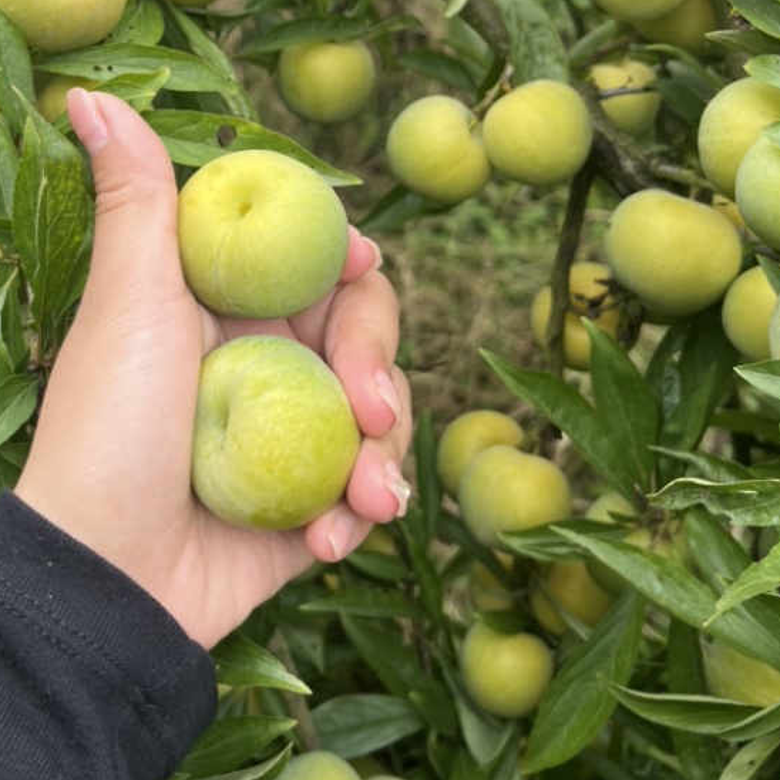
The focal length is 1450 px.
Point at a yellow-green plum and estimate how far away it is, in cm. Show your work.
Location: (271, 434)
Edge pixels: (262, 335), (278, 528)
Size in pixels = √((278 - 262)² + (528 - 335)²) = 194 px
Physical size ≈ 4.6 cm
Depth = focal length · physical size / size in pixels = 1450 · 4.6 / 194 = 34.4 cm
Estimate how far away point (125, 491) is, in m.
0.340
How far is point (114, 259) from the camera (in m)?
0.341
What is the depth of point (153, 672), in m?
0.338
